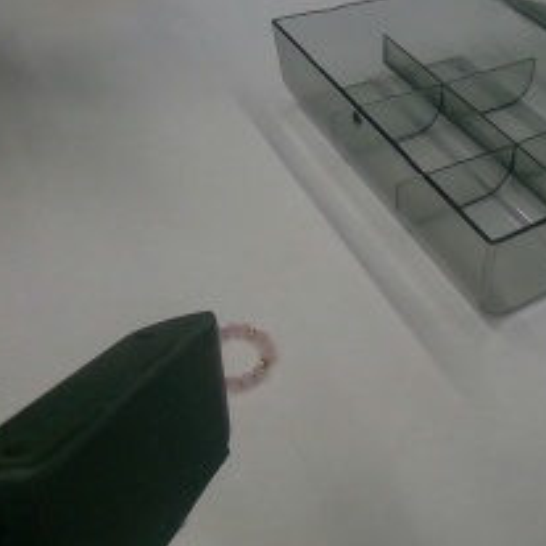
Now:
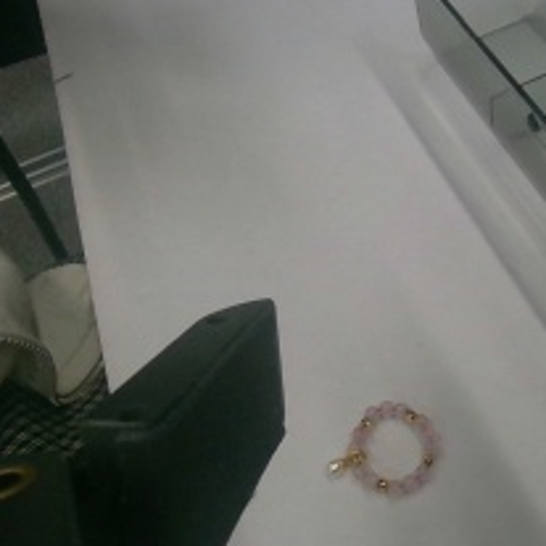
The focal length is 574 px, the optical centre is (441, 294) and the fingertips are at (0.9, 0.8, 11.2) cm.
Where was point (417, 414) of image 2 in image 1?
[257, 330]
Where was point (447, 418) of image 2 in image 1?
[283, 334]
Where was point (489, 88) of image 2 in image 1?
[331, 109]
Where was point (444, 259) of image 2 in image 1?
[292, 232]
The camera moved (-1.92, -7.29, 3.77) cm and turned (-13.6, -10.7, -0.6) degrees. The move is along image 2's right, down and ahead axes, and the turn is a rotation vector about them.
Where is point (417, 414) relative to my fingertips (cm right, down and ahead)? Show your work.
Match in image 1: (257, 330)
Lens distortion: small
With the camera's turn undone = (257, 330) rotated by (13.6, 10.7, 0.6) degrees = (369, 192)
Parallax in y = 192 - 414 = -222 px
Pixels from centre = 192 - 294 = -102 px
Depth = (focal length * move down - pixels from centre * move ahead) / parallax = (574 * (-7.29) - (-102) * 3.77) / (-222) = (-4184.46 - (-384.54)) / (-222) = -3799.92 / (-222) = 17.1 cm
Right of the camera = (x - centre x) * depth / focal length = (417 - 441) * 17.1 / 574 = -0.7 cm
Down from the camera = (y - centre y) * depth / focal length = (414 - 294) * 17.1 / 574 = 3.6 cm
From the fingertips = (right, down, depth) - fingertips = (-0.7, 3.6, 17.1) - (0.9, 0.8, 11.2) = (-1.6, 2.8, 5.9) cm
Between the fingers? no
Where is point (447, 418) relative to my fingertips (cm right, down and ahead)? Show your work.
Match in image 1: (283, 334)
Lens distortion: small
With the camera's turn undone = (283, 334) rotated by (13.6, 10.7, 0.6) degrees = (394, 196)
Parallax in y = 196 - 418 = -222 px
Pixels from centre = 196 - 294 = -98 px
Depth = (focal length * move down - pixels from centre * move ahead) / parallax = (574 * (-7.29) - (-98) * 3.77) / (-222) = (-4184.46 - (-369.46)) / (-222) = -3815 / (-222) = 17.2 cm
Right of the camera = (x - centre x) * depth / focal length = (447 - 441) * 17.2 / 574 = 0.2 cm
Down from the camera = (y - centre y) * depth / focal length = (418 - 294) * 17.2 / 574 = 3.7 cm
From the fingertips = (right, down, depth) - fingertips = (0.2, 3.7, 17.2) - (0.9, 0.8, 11.2) = (-0.7, 2.9, 6.0) cm
Between the fingers? no
